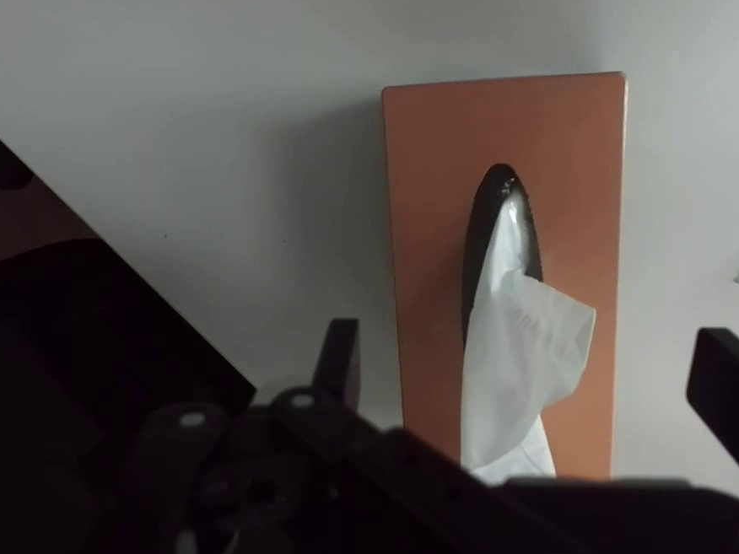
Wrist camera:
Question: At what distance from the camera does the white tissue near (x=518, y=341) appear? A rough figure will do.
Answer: 26 centimetres.

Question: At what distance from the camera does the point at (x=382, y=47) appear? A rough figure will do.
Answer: 42 centimetres.

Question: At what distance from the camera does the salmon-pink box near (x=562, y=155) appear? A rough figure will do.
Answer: 29 centimetres.

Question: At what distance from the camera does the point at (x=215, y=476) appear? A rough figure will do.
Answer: 10 centimetres.

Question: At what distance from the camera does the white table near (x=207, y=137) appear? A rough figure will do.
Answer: 47 centimetres.

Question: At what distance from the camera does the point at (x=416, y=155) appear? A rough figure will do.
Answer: 31 centimetres.

